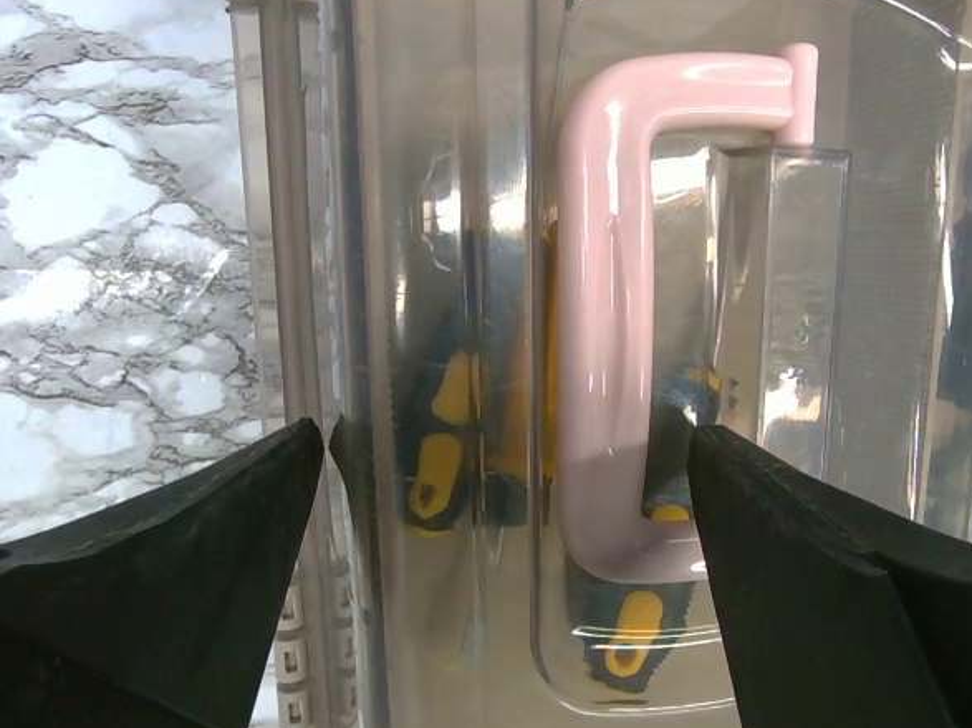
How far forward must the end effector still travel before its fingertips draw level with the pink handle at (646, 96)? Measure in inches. 1.6 inches
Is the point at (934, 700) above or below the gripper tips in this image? Below
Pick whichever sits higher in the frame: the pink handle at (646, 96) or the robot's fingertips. The pink handle at (646, 96)
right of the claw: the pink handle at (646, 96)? Yes
